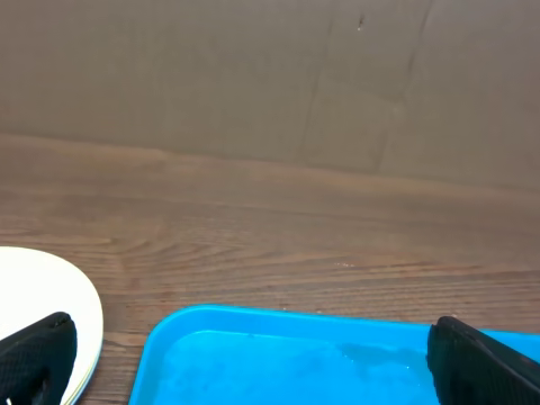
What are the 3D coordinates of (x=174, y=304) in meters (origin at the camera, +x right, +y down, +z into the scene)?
(-0.084, 0.090, 0.318)

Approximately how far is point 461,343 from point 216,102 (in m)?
0.552

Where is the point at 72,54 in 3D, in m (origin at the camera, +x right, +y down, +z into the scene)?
(-0.293, -0.220, 0.526)

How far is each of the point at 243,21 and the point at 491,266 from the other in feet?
1.547

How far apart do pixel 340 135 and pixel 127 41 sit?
369 millimetres

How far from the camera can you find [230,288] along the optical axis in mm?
349

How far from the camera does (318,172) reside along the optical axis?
0.629m

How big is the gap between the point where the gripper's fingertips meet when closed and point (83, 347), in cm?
20.1

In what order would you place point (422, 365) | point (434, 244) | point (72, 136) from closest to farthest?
point (422, 365)
point (434, 244)
point (72, 136)

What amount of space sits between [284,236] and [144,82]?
13.02 inches

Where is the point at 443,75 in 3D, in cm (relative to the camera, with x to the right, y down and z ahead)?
(28.4, -20.8, 60.9)

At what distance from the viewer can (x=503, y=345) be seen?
7.8 centimetres

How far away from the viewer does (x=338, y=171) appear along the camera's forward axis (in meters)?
0.649

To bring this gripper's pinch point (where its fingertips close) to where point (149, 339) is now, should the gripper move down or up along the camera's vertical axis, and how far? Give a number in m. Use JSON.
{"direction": "down", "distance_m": 0.066}

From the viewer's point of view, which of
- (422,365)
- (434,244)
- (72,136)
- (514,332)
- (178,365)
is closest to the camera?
(178,365)

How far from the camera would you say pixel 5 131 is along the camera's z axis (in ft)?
1.855

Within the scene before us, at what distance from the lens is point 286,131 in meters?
0.622

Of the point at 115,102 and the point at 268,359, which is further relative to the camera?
the point at 115,102

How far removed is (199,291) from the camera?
338 millimetres

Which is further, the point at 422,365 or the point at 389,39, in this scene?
the point at 389,39

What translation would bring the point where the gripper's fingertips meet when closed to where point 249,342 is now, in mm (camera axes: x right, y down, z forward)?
(-12, 79, 198)

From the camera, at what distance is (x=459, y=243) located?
1.651ft

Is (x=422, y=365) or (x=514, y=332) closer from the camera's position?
(x=422, y=365)

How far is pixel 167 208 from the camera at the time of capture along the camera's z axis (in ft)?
1.481

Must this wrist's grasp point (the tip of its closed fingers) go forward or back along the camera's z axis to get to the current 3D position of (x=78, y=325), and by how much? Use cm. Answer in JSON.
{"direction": "forward", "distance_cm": 15.9}

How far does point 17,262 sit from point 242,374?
0.201 meters

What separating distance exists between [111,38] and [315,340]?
495mm
